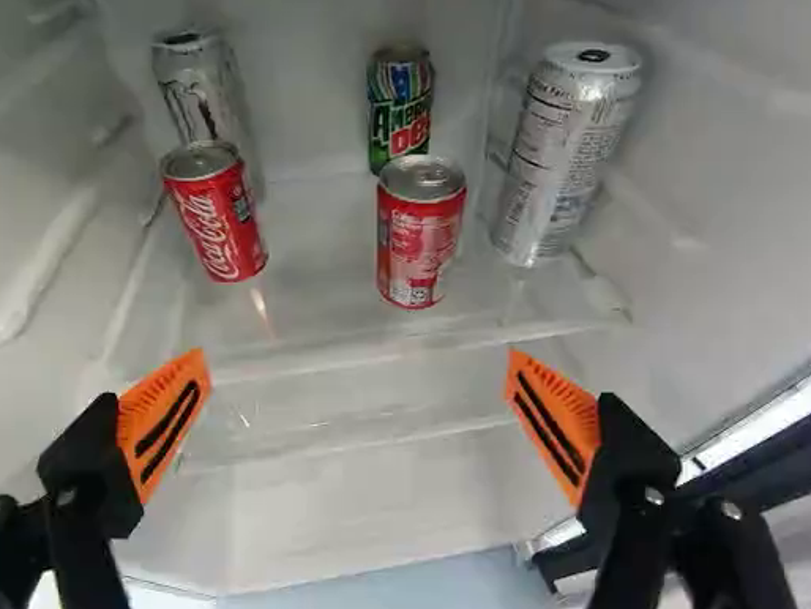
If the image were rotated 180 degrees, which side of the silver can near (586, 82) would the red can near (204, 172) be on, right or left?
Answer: right
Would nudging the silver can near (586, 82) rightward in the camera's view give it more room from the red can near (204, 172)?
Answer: yes
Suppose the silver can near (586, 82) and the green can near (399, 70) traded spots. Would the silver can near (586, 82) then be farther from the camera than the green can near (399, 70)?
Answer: yes
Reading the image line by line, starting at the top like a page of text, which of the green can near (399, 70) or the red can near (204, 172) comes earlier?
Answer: the green can
